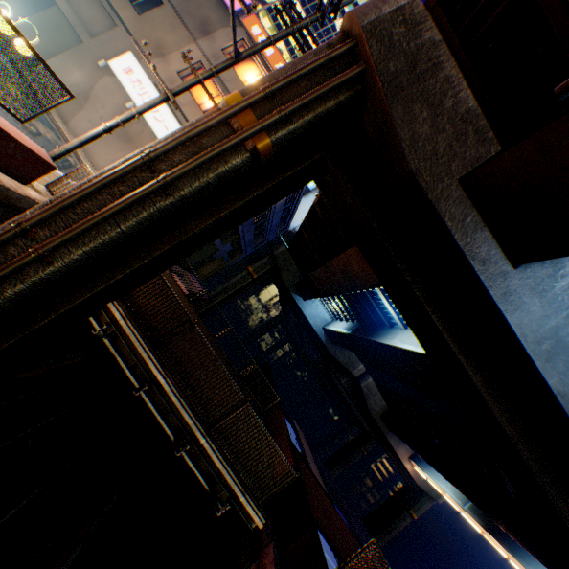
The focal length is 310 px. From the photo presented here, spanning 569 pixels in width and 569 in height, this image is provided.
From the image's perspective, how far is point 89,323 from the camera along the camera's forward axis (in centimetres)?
1581

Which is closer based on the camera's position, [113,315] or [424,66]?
[424,66]

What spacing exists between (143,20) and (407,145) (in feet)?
66.7

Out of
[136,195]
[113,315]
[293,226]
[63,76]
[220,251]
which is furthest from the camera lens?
[293,226]

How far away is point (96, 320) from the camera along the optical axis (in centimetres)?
977

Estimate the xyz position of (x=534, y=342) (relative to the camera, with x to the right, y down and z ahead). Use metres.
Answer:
(5.12, 1.19, 6.10)

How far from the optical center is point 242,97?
644 centimetres

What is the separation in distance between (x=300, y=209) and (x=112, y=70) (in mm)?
31942

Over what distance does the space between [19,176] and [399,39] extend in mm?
8385

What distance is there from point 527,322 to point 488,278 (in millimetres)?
1231

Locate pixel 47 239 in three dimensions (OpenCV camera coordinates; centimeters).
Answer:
(-449, -84, 595)

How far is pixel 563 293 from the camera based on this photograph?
626cm

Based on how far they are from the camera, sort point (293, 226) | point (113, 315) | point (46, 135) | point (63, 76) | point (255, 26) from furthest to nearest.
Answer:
point (293, 226), point (255, 26), point (63, 76), point (46, 135), point (113, 315)

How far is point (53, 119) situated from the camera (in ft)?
51.6

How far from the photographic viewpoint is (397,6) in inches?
251

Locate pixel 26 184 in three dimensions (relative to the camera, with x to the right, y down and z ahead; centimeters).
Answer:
(-567, -219, 695)

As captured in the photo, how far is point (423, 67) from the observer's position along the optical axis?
633 cm

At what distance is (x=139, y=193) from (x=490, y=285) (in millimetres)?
7099

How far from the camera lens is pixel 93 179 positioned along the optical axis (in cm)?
613

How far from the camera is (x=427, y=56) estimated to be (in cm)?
636

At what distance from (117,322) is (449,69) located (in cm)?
969

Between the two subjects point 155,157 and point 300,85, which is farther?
point 300,85

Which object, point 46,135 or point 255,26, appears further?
point 255,26
